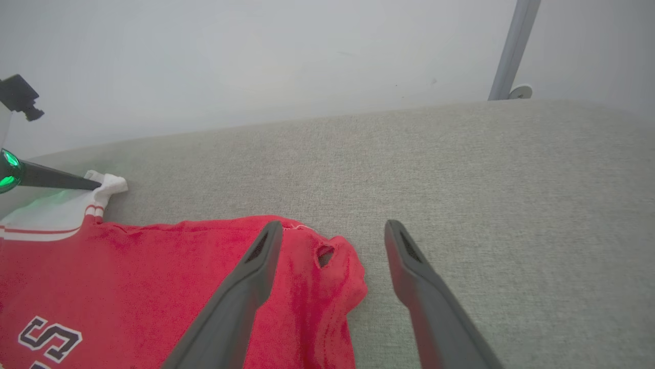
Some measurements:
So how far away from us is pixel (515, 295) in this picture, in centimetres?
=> approx. 16.4 cm
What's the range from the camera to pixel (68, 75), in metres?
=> approx. 0.476 m
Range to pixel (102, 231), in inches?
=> approx. 9.7 in
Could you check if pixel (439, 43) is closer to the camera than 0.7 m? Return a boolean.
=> true
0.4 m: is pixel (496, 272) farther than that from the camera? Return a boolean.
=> false
